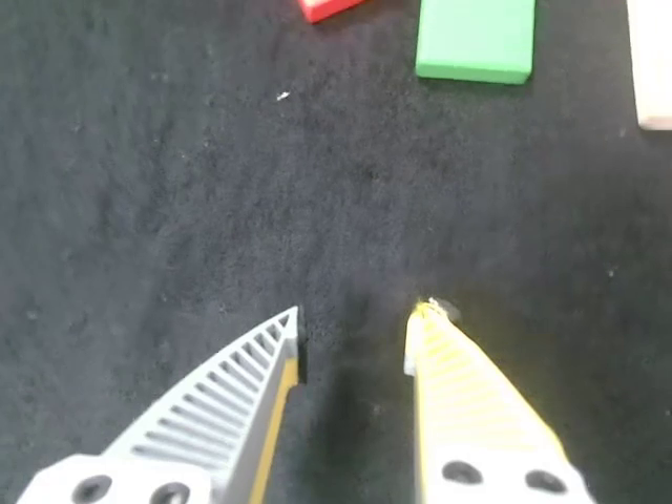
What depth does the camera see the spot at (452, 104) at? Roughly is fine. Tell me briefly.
Approximately 15 cm.
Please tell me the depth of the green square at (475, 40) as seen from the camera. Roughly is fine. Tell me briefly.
Close to 15 cm.
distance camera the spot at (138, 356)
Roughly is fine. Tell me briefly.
15 cm from the camera.
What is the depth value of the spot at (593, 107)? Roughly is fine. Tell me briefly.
It's 15 cm away.
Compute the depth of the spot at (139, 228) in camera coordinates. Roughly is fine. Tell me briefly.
Estimated at 15 cm.
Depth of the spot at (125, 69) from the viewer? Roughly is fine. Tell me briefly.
It's roughly 16 cm from the lens.
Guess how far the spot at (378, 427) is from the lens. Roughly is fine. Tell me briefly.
I'd estimate 14 cm.
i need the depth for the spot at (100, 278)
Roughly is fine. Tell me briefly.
It's 15 cm away.
